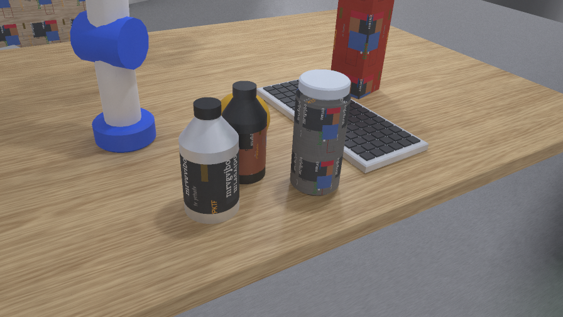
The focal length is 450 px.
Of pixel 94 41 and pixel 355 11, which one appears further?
pixel 355 11

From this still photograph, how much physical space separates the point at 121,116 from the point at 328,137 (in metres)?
0.30

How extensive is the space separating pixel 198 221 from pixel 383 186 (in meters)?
0.25

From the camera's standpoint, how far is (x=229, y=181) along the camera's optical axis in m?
0.52

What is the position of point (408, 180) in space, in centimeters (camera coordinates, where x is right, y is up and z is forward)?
(17.7, -3.1, 63.4)

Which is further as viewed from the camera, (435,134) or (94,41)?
(435,134)

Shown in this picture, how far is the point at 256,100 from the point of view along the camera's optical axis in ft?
1.87

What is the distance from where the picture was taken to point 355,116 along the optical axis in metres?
0.76

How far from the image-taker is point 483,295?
1535mm

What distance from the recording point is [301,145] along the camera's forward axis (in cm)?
55.8

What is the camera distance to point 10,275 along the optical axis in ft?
1.51

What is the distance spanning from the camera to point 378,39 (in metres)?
0.82

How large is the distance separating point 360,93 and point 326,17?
0.55 m

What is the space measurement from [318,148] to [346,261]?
117.2 centimetres

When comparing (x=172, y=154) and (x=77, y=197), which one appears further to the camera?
(x=172, y=154)

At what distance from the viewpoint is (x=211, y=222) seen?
538 millimetres

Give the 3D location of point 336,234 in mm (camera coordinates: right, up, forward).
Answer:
(65, -90, 541)
